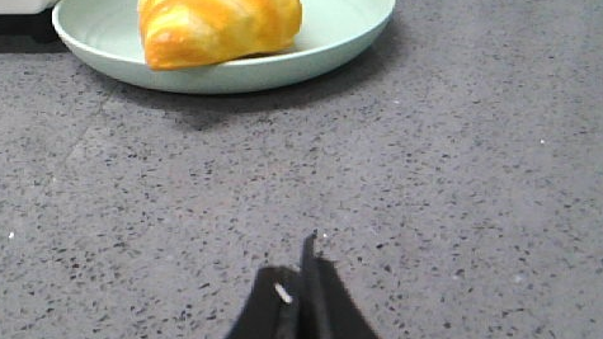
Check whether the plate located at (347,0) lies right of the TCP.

Yes

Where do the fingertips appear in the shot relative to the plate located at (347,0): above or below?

Below

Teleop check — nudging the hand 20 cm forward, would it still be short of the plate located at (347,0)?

Yes

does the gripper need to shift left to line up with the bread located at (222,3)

Yes

